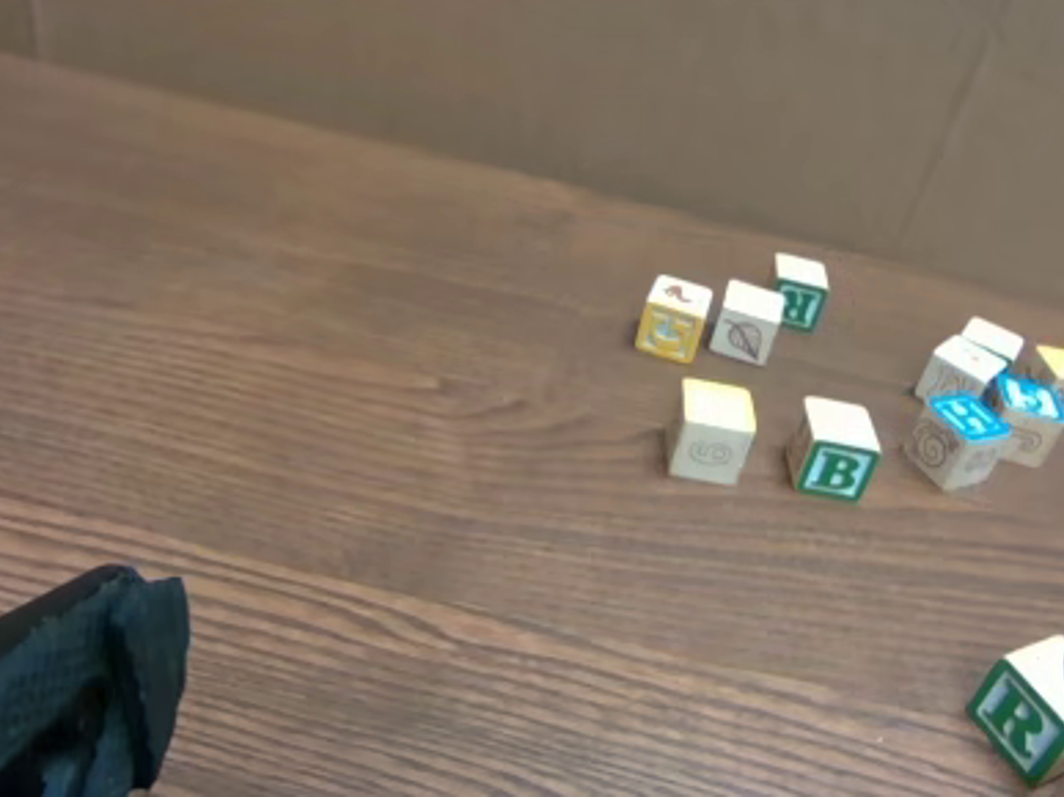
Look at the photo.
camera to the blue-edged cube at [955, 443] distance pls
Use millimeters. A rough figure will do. roughly 407 millimetres
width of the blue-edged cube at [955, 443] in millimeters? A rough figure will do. roughly 39 millimetres
